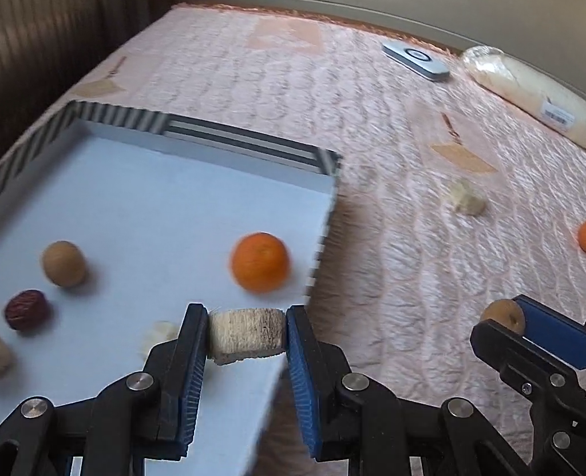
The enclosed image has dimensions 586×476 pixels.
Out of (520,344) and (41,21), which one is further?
(41,21)

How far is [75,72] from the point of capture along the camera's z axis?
0.461 m

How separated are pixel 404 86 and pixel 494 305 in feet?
1.098

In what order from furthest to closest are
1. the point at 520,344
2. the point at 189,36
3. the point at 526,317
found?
the point at 189,36
the point at 526,317
the point at 520,344

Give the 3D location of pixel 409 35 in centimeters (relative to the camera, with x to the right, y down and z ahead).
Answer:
(22.9, -37.0, 55.3)

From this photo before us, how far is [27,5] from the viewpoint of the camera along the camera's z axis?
295 mm

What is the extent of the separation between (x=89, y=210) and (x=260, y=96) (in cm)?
19.9

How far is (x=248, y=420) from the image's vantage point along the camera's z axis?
0.151 metres

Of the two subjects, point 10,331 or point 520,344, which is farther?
point 10,331

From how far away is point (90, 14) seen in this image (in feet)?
1.456

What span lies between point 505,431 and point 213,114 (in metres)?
0.332

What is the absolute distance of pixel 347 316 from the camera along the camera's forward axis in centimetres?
19.5

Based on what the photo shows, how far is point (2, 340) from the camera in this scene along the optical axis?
0.134 meters

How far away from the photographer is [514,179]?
314mm

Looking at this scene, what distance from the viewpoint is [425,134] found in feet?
1.086

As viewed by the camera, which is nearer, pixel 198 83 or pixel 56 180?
pixel 56 180

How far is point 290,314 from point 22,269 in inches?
7.03

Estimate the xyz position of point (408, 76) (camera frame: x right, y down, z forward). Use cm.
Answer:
(15.9, -21.1, 41.7)

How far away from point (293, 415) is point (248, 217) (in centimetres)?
12.6

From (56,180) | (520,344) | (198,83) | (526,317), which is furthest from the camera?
(198,83)

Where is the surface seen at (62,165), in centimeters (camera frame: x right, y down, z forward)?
(-18.1, -5.9, 23.2)

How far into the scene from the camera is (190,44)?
0.400 meters

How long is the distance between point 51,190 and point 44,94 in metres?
0.320
